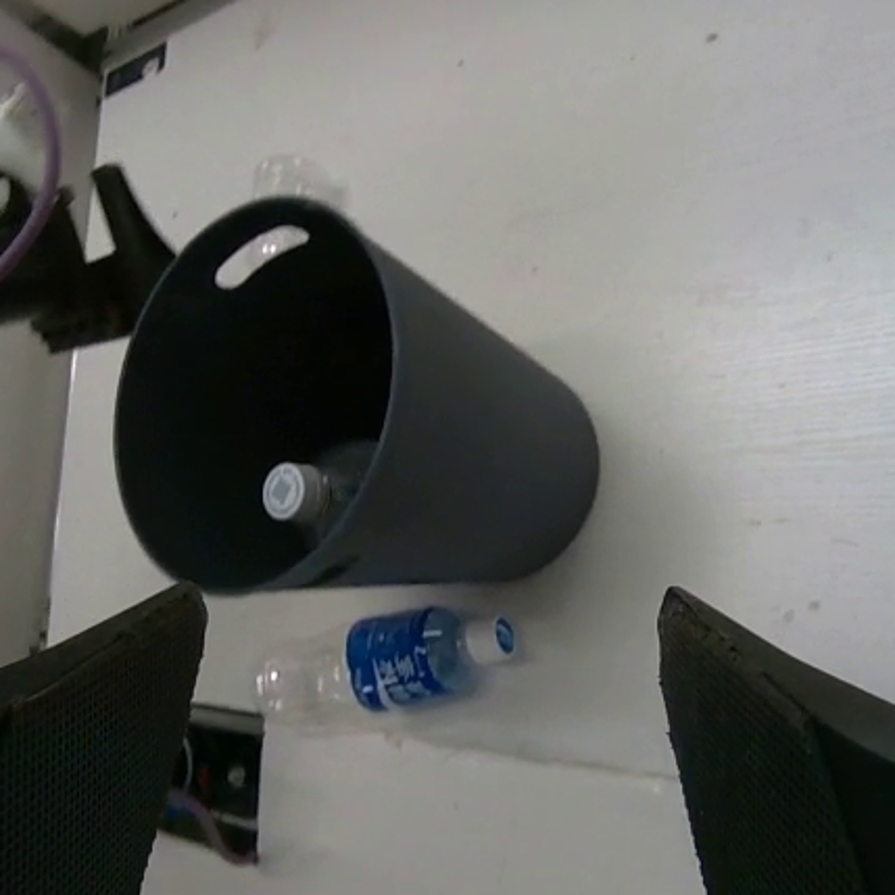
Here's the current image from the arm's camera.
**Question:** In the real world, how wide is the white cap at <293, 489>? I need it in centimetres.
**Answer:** 3.3 centimetres

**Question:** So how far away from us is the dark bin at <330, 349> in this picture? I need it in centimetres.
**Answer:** 50.9 centimetres

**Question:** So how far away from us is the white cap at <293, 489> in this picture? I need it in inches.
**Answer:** 16.5 inches

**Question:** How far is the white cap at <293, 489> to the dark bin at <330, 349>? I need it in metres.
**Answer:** 0.127 metres

